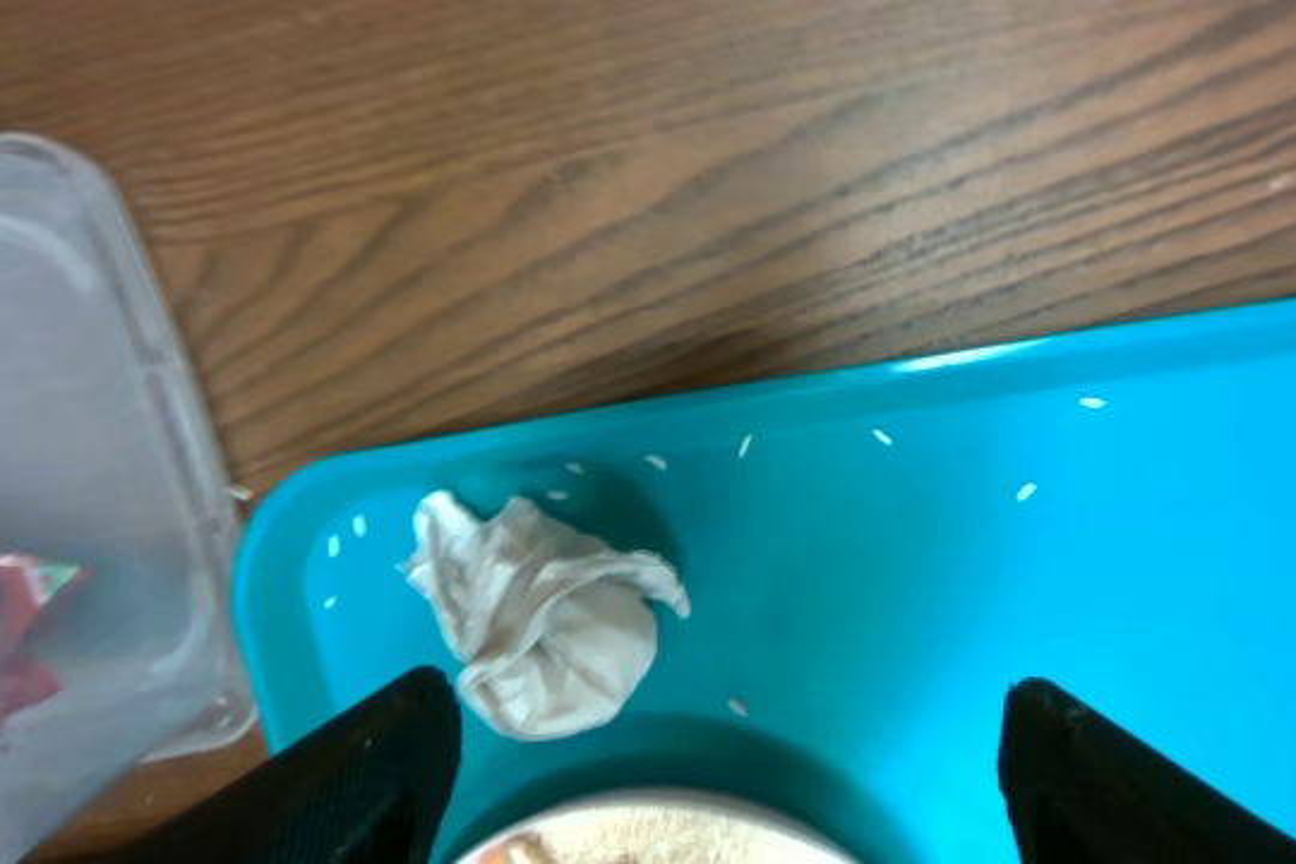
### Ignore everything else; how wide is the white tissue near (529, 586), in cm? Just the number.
7.5

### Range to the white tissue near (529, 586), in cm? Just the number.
20.2

